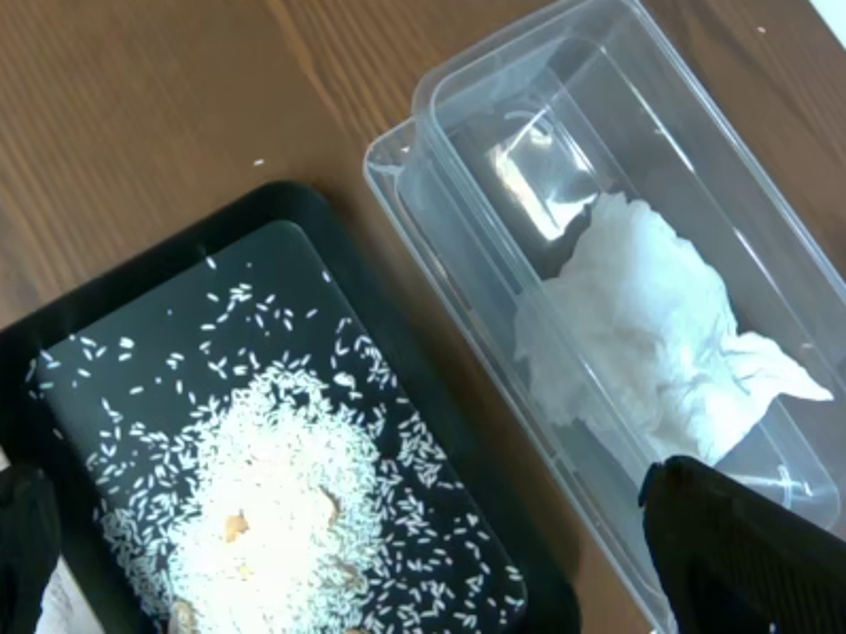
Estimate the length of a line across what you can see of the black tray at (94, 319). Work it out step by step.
Physical size ≈ 19.9 cm
Opposite edges: (88, 595), (444, 394)
Size in pixels = √((444 − 88)² + (595 − 394)²) = 409 px
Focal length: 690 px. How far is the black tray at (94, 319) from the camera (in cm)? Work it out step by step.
Depth = focal length × physical size / size in pixels = 690 × 19.9 / 409 = 33.6 cm
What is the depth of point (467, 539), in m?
0.36
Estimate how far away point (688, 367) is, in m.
0.37
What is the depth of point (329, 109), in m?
0.41
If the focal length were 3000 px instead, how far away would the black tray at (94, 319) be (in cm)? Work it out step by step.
Depth = focal length × physical size / size in pixels = 3000 × 19.9 / 409 = 146.0 cm
